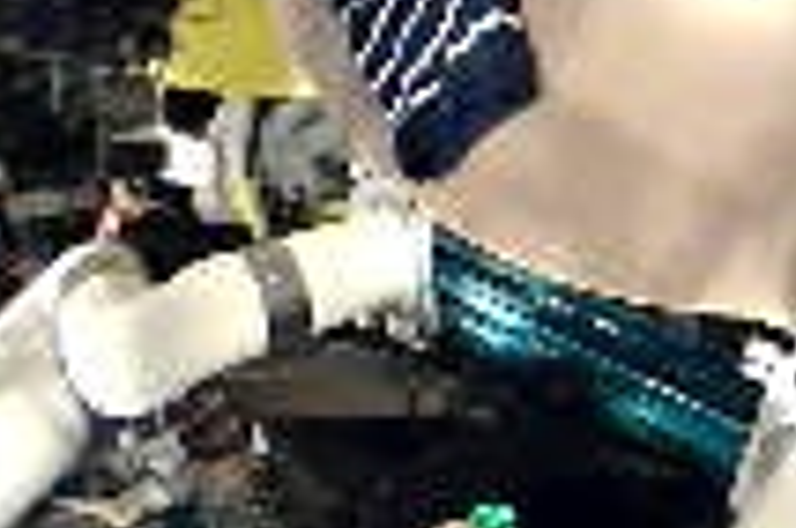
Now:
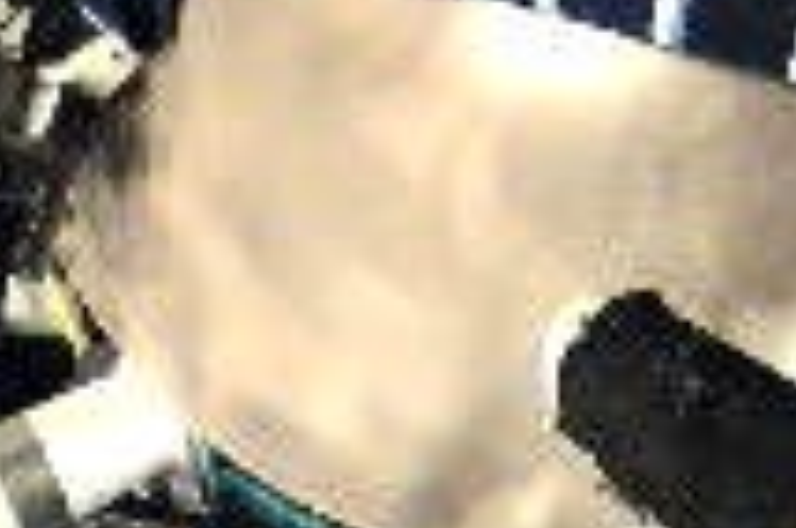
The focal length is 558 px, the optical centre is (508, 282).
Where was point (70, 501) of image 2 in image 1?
[313, 312]
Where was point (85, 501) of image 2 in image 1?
[320, 317]
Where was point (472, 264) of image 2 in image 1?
[756, 57]
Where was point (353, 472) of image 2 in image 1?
[622, 241]
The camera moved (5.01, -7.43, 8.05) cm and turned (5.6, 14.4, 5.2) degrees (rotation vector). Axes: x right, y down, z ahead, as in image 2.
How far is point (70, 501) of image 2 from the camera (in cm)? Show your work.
Same point in image 1: (313, 312)
Lens distortion: too large to triangulate
Depth ≈ 33.4 cm
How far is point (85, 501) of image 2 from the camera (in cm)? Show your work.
Same point in image 1: (320, 317)
Lens distortion: too large to triangulate
Depth ≈ 34.5 cm
